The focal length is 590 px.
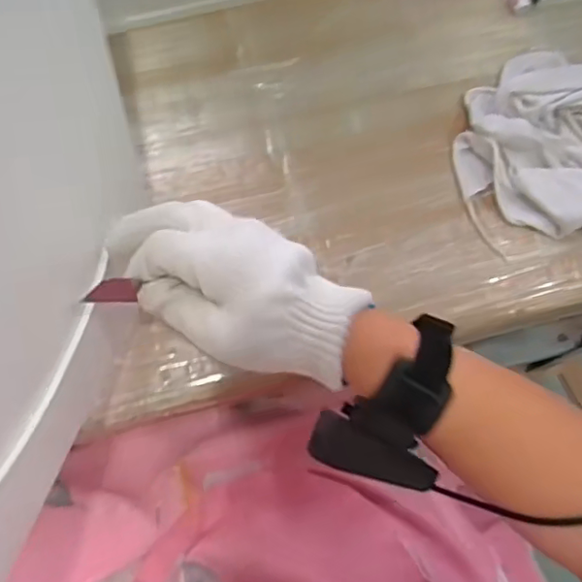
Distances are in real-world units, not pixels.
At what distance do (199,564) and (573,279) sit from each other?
365mm

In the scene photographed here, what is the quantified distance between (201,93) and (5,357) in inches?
11.71

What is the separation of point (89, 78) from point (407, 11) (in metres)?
0.338

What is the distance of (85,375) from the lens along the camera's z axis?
13.83 inches

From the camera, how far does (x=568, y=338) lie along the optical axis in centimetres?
98.1

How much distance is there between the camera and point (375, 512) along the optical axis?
468mm

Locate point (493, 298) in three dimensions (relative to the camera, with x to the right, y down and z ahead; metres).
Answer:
(0.156, 0.005, 0.464)

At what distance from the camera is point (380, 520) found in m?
0.464

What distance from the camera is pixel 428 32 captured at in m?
0.535

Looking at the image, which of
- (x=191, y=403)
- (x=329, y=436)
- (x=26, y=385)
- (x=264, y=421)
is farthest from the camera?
(x=264, y=421)

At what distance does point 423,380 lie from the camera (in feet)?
1.036

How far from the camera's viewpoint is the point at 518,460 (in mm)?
338

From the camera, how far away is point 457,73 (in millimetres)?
522

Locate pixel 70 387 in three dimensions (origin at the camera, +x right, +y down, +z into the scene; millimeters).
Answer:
(-125, 54, 334)

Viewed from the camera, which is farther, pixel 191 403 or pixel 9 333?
pixel 191 403

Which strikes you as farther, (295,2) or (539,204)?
(295,2)

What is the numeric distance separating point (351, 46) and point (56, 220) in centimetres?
32.8

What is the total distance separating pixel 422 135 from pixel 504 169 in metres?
0.077

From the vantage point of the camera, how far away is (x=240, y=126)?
49.7cm

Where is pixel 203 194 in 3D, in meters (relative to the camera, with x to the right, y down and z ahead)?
(-0.072, -0.080, 0.475)

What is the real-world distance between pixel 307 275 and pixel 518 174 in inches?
9.94

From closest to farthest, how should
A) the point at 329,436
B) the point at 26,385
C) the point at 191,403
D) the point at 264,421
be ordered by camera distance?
the point at 26,385
the point at 329,436
the point at 191,403
the point at 264,421

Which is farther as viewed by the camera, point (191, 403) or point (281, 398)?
point (281, 398)
